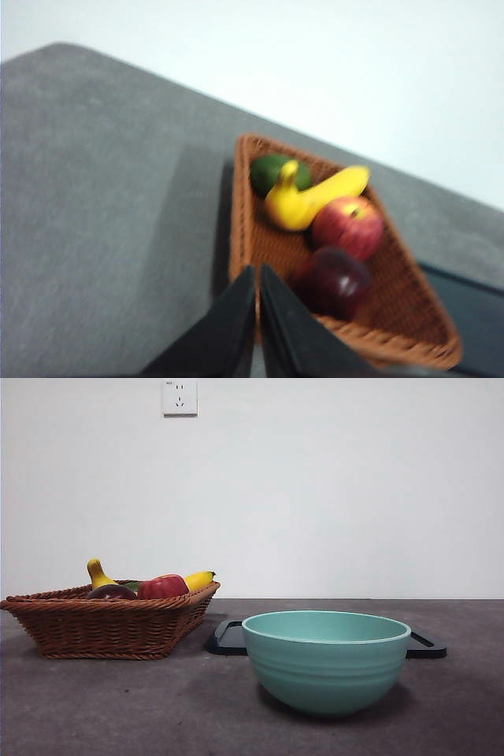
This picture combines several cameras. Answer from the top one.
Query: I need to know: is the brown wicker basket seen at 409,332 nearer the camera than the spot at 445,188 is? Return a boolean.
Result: true
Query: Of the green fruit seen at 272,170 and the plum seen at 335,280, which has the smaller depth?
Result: the plum
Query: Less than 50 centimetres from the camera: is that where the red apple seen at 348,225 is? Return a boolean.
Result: true
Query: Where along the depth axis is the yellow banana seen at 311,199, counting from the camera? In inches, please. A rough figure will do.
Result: approx. 16 inches
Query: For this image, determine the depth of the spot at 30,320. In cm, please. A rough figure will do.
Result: approx. 23 centimetres
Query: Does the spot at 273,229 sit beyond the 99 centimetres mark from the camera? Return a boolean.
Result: false
